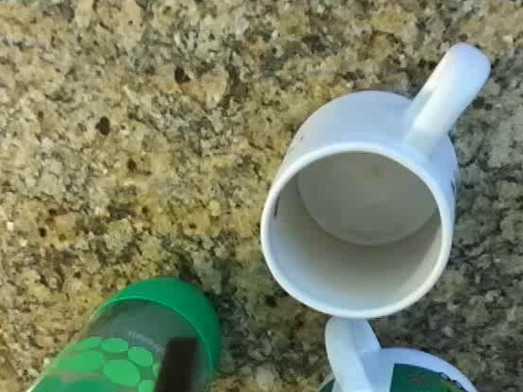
With the gripper opened to 0.4 in, will the white handle at x=454, y=83 fit between the fingers?
Options: No | Yes
=> No
What size is the white handle at x=454, y=83 along its longest edge?
Options: 3.9 in | 14.7 in | 2.0 in | 7.6 in
=> 2.0 in
Depth to the white handle at x=454, y=83, please.
Options: 11.8 in | 6.5 in
=> 11.8 in
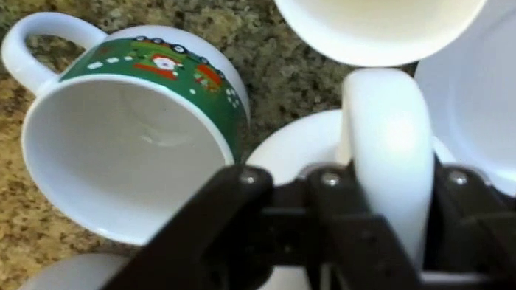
With the gripper opened to 7 in, will the white mug at x=134, y=125 fit between the fingers?
Options: Yes | No
=> Yes
Depth to the white handle at x=46, y=23, please.
Options: 12.1 in | 22.0 in
=> 12.1 in
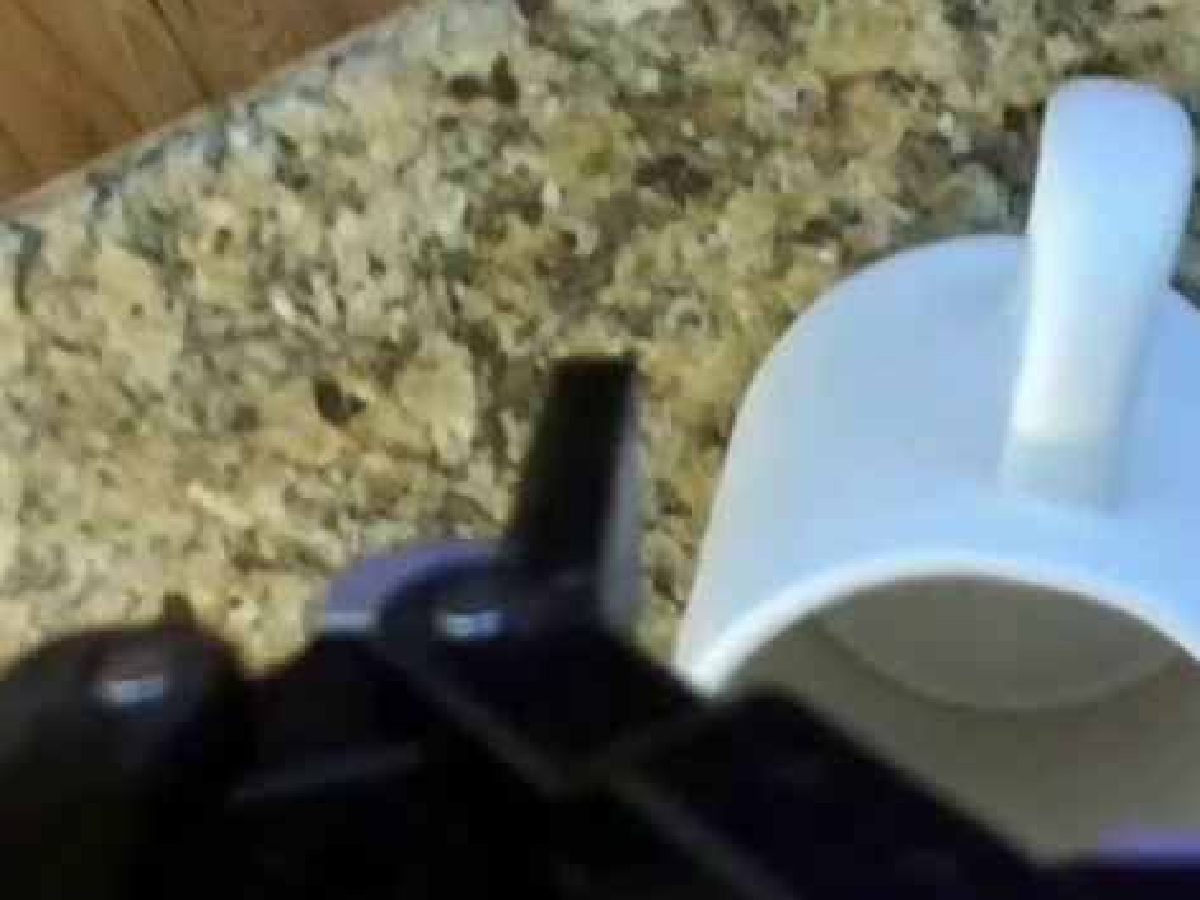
Depth to the white mug at x=1071, y=527, please.
Options: 61.7 in | 9.1 in | 32.6 in | 17.2 in
=> 9.1 in
